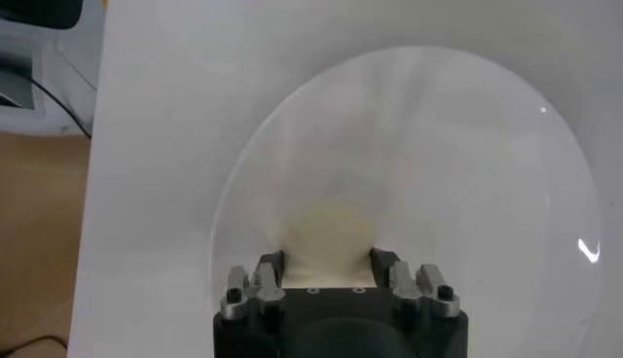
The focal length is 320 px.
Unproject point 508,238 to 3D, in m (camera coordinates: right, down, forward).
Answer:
(0.164, 0.045, 0.268)

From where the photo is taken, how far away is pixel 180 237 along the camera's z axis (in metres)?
0.232

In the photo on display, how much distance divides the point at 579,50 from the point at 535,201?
0.140 meters

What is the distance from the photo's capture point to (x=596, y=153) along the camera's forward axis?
0.286m

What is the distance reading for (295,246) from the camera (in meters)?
0.239

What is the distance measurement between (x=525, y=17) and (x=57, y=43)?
0.817 m

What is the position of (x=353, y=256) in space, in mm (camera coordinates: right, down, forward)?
(29, 53, 237)

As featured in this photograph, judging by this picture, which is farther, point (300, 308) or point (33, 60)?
point (33, 60)

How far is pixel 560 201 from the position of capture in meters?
0.260

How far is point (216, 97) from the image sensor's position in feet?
0.755

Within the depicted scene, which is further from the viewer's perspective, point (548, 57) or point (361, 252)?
point (548, 57)

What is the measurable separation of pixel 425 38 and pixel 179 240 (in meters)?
0.244

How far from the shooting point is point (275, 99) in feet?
0.777

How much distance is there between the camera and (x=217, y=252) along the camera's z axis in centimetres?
21.6

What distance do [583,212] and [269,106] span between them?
0.871 feet

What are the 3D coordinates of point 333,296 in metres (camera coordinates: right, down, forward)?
(0.010, 0.055, 0.160)

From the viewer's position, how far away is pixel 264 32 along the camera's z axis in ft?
0.762

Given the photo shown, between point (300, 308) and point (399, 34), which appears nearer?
point (300, 308)

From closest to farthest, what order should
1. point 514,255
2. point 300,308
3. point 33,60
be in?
point 300,308
point 514,255
point 33,60

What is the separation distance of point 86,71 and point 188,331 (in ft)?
2.226

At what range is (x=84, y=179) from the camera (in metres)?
0.922

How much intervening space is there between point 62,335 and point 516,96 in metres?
1.234

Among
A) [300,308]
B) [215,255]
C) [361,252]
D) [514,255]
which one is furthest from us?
[514,255]
